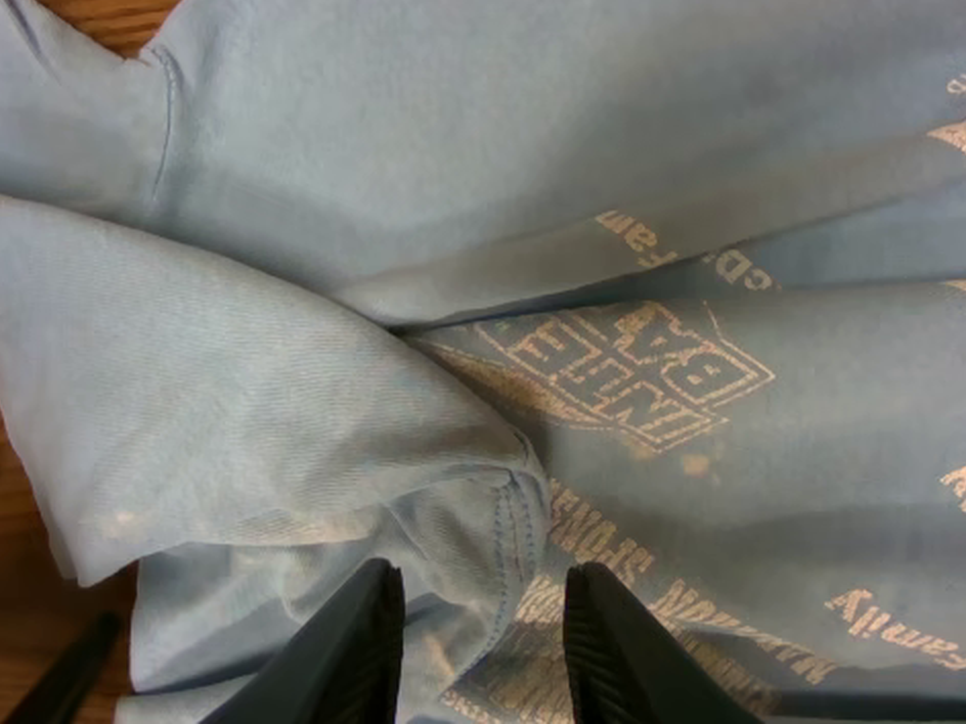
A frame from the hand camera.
Prompt: Need the left-right offset of the T-shirt at (729, 215) wrt the fingertips.
Response: 55 mm to the right

Prompt: Would moving the gripper 40 mm in its pointing direction leave it still before the T-shirt at (729, 215)?
Response: Yes

Prompt: in gripper frame, up/down to the T-shirt at (729, 215)?
Response: 38 mm up

